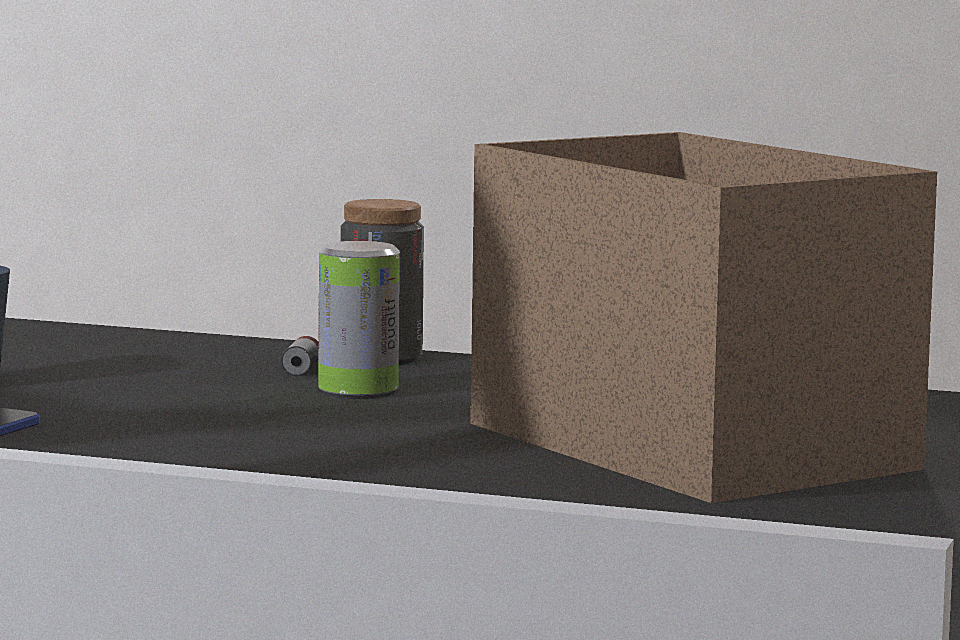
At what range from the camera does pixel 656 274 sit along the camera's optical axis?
1.887 m

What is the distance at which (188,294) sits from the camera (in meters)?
2.757

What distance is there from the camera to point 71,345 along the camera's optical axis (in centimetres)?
240.3

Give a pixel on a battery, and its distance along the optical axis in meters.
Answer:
(300,356), 2.276 meters

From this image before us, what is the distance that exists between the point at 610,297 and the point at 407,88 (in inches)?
29.86

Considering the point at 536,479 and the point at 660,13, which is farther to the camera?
the point at 660,13

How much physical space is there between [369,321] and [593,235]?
293mm

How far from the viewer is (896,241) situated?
191.8 centimetres

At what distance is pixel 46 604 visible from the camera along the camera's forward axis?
130.2 cm

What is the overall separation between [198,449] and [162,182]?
0.793m

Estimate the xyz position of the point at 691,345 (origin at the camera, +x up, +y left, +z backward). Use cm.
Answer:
(-1.8, -14.7, -186.0)

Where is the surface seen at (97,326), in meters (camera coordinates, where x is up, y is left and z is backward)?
(-0.006, 0.357, -2.499)

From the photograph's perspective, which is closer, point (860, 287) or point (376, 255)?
point (860, 287)

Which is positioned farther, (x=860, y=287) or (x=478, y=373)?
(x=478, y=373)

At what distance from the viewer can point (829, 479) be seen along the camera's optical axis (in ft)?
6.287

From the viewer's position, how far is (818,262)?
1.879m

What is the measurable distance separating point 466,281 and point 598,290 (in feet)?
2.353

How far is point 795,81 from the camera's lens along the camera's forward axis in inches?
99.07
